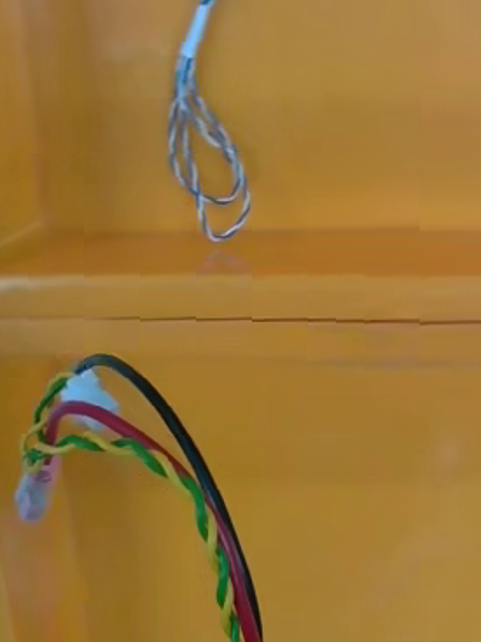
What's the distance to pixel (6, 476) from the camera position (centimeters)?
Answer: 28.3 cm.
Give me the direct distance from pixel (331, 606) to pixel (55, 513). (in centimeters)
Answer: 14.7 cm.
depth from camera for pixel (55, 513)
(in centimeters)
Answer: 33.3 cm.
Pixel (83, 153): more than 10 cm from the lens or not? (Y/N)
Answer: Y.
